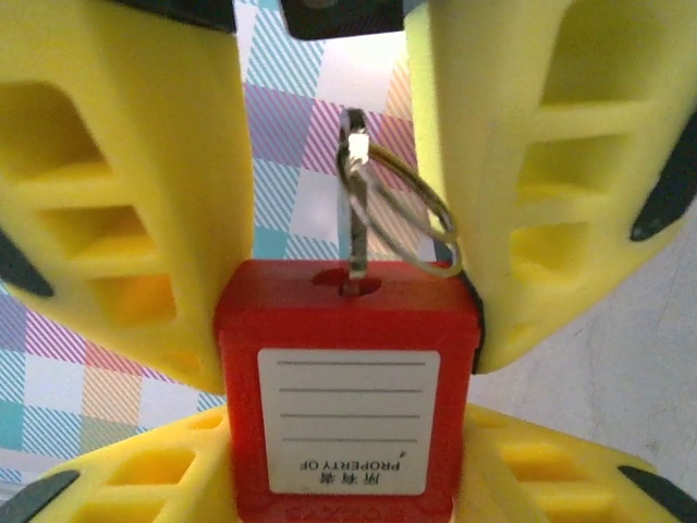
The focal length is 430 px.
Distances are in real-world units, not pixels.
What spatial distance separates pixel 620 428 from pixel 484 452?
0.825 ft

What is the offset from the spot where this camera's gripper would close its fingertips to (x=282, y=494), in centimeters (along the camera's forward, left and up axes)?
(-1.9, 1.1, -0.5)

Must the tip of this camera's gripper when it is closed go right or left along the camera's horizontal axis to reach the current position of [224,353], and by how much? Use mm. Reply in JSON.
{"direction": "left", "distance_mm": 18}

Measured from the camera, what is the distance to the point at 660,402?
0.235 metres

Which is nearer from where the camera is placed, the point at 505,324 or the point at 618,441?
the point at 505,324

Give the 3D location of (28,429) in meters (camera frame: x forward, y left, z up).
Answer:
(0.669, 0.496, -0.264)

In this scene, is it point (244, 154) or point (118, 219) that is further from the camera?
point (244, 154)

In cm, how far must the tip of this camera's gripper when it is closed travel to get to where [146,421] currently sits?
67.7

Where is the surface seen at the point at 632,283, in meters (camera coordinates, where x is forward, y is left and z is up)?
(0.276, -0.189, -0.014)

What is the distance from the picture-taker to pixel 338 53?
0.520 m

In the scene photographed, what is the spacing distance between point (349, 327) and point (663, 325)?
26.1 centimetres

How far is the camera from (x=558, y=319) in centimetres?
6.2

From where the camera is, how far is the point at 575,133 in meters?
0.040

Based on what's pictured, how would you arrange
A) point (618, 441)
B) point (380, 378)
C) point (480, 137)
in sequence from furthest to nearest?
point (618, 441)
point (380, 378)
point (480, 137)

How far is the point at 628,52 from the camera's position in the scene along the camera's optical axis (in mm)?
37

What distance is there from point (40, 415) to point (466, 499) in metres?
0.791

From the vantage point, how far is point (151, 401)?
2.132ft

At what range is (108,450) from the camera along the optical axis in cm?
6.8

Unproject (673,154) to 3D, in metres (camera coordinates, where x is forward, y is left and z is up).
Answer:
(0.043, -0.033, 0.011)

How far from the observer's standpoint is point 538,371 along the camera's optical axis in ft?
1.188

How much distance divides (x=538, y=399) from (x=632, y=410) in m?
0.103

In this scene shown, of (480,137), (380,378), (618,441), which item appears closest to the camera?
(480,137)

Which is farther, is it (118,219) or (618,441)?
(618,441)

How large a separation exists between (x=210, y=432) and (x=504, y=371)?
401 millimetres

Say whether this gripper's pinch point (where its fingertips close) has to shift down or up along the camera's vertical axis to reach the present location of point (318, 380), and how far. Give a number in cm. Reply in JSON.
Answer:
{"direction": "up", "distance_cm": 1.7}

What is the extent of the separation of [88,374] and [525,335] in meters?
0.726

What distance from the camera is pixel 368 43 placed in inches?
20.30
